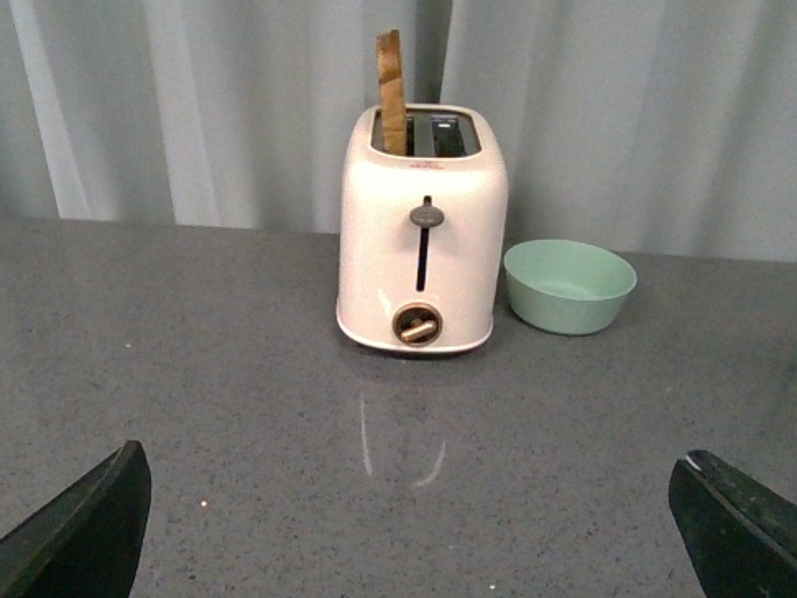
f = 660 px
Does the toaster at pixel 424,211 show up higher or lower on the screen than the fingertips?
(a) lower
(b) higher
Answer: b
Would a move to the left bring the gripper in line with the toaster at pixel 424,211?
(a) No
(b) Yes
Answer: a
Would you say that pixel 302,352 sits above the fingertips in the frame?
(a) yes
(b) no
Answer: a
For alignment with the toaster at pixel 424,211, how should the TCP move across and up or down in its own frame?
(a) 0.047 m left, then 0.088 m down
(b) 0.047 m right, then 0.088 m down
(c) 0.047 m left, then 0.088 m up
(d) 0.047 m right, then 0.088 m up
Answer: b
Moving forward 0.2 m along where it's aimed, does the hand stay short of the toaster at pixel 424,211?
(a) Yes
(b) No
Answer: a
